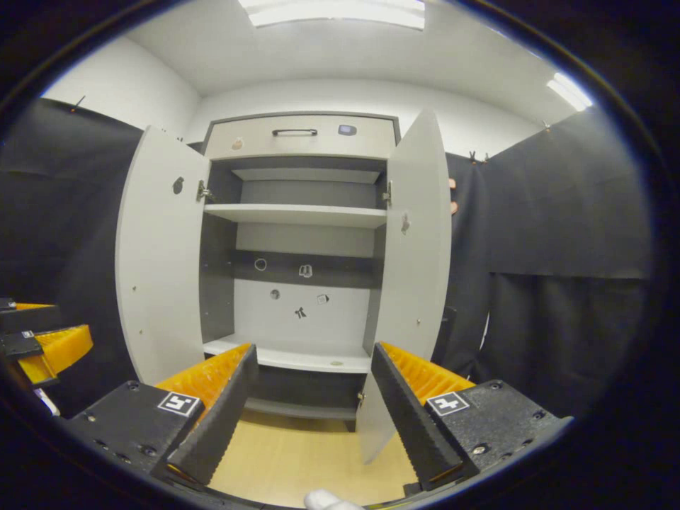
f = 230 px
The point at 269,109 has a depth from the camera of 50.2 inches.
The 3D distance between the point at 438,331 and the point at 460,337 comes to 40.4 inches.
When the point at 501,278 and the point at 259,217 are compared by distance to the camera, the closer is the point at 259,217.
Relative to the camera, the point at 456,307 sits at a depth of 41.1 inches.
Out of the point at 438,331 and the point at 474,358, closest to the camera is the point at 438,331.
Along the camera's viewing axis, the point at 460,337 is 40.7 inches out.
